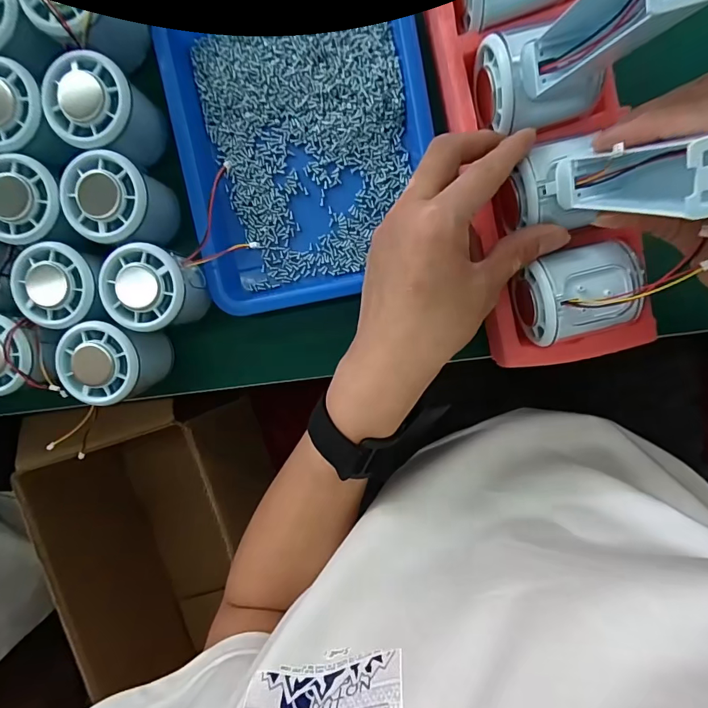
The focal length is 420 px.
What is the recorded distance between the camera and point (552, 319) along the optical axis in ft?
0.799

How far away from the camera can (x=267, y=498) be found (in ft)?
1.012

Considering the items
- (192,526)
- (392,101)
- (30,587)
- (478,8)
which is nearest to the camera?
(478,8)

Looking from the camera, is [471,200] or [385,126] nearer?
[471,200]

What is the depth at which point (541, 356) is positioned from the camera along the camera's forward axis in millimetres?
272

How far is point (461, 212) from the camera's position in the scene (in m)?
0.210

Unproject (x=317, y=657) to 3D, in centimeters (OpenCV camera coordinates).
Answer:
(-1.7, 14.3, 19.8)

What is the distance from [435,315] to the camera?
21.7cm

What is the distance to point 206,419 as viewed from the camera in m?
0.457

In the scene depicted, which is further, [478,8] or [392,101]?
[392,101]

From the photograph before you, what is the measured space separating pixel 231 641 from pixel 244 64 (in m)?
0.385

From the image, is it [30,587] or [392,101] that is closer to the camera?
[392,101]

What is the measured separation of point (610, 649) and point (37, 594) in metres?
0.700

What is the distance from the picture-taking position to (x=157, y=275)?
27.2 centimetres

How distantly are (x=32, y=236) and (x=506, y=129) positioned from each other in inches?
11.99

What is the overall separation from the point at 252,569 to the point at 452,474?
15.8 cm

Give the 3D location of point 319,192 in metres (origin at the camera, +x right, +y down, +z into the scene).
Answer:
(-0.026, -0.119, 0.310)

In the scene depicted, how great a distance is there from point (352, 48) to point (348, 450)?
0.270 m

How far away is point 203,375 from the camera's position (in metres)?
0.368

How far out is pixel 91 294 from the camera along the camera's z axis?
280 millimetres

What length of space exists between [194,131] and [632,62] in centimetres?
35.1

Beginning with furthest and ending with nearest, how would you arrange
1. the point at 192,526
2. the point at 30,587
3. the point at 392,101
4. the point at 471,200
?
the point at 192,526
the point at 30,587
the point at 392,101
the point at 471,200

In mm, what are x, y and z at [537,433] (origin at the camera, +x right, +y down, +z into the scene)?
(149, 65, 342)
